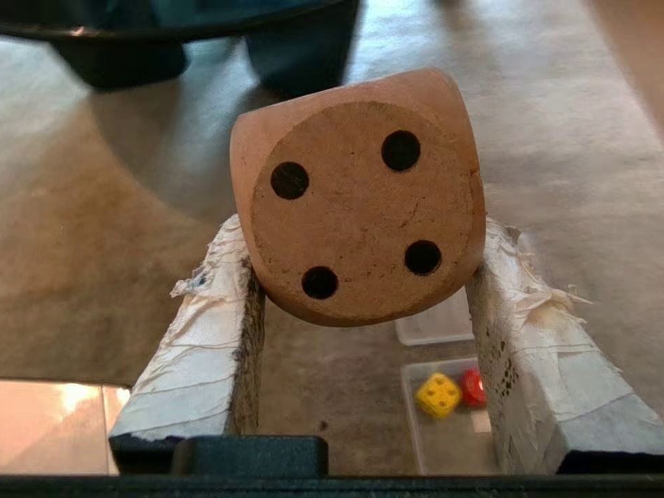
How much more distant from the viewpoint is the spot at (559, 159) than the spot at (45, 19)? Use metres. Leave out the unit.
0.481
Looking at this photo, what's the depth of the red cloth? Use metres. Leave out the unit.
no red cloth in view
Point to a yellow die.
(438, 396)
